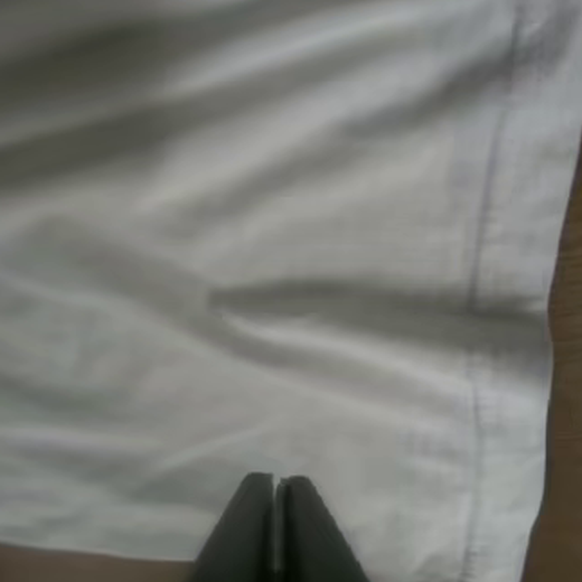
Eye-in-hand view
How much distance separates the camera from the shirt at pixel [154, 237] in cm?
The shirt at pixel [154, 237] sits about 18.3 cm away.
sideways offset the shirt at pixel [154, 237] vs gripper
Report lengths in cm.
It comes to 3.8 cm left.
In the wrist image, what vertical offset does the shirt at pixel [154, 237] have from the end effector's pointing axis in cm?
1.0 cm up in the tool frame.
